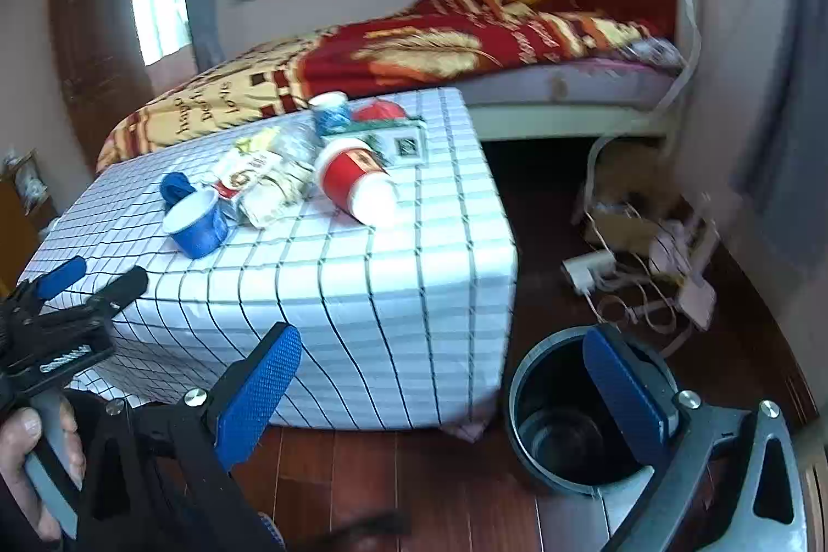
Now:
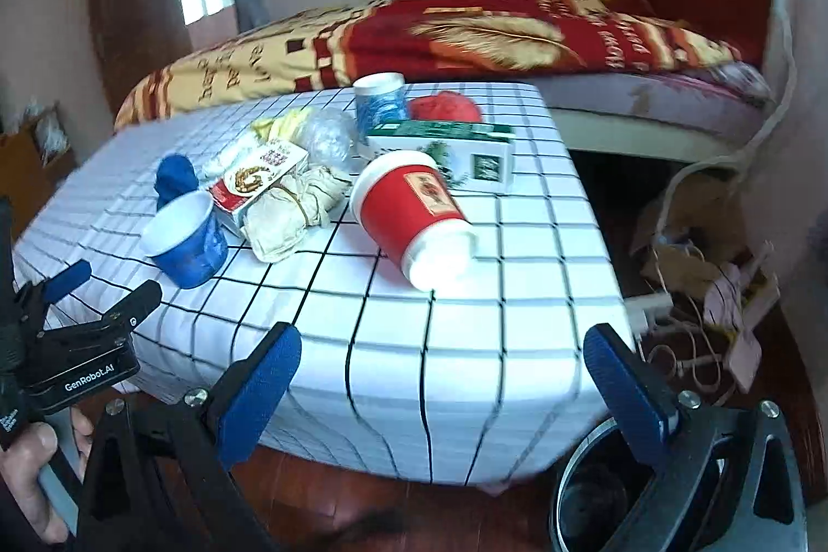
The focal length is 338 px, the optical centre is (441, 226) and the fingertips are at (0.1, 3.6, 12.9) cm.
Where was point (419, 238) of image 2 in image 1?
[355, 184]
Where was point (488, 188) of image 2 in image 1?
[410, 161]
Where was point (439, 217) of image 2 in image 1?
[368, 171]
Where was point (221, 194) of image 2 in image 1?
[221, 189]
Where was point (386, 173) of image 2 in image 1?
[335, 156]
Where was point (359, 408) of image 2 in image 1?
[330, 310]
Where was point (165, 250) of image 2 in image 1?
[186, 227]
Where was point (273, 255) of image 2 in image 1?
[264, 222]
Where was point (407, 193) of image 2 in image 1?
[349, 162]
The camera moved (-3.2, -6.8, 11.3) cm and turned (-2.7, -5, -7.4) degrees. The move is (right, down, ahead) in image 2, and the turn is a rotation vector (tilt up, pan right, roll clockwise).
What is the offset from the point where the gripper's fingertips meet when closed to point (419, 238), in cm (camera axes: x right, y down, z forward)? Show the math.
Match in image 1: (355, 184)
Lens distortion: small
Corrected for the turn = (355, 184) rotated by (2.7, 5, 7.4) degrees = (392, 160)
Shift in y = 160 - 238 = -78 px
Pixels from centre = 160 - 226 = -66 px
Depth = (focal length · move down - pixels from centre · move ahead) / shift = (338 · (-6.8) - (-66) · 11.3) / (-78) = (-2298.4 - (-745.8)) / (-78) = -1552.6 / (-78) = 19.9 cm
Right of the camera = (x - centre x) · depth / focal length = (419 - 441) · 19.9 / 338 = -1.3 cm
Down from the camera = (y - centre y) · depth / focal length = (238 - 226) · 19.9 / 338 = 0.7 cm
Offset = (right, down, depth) - fingertips = (-1.3, 0.7, 19.9) - (0.1, 3.6, 12.9) = (-1.4, -2.9, 7.0) cm
Would the fingertips close on that exact spot? no
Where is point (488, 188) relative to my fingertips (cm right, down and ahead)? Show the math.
Match in image 1: (410, 161)
Lens distortion: small
Corrected for the turn = (410, 161) rotated by (2.7, 5, 7.4) degrees = (449, 143)
Shift in y = 143 - 188 = -45 px
Pixels from centre = 143 - 226 = -83 px
Depth = (focal length · move down - pixels from centre · move ahead) / shift = (338 · (-6.8) - (-83) · 11.3) / (-45) = (-2298.4 - (-937.9)) / (-45) = -1360.5 / (-45) = 30.2 cm
Right of the camera = (x - centre x) · depth / focal length = (488 - 441) · 30.2 / 338 = 4.2 cm
Down from the camera = (y - centre y) · depth / focal length = (188 - 226) · 30.2 / 338 = -3.4 cm
Offset = (right, down, depth) - fingertips = (4.2, -3.4, 30.2) - (0.1, 3.6, 12.9) = (4.1, -7.0, 17.3) cm
Would the fingertips close on that exact spot? no
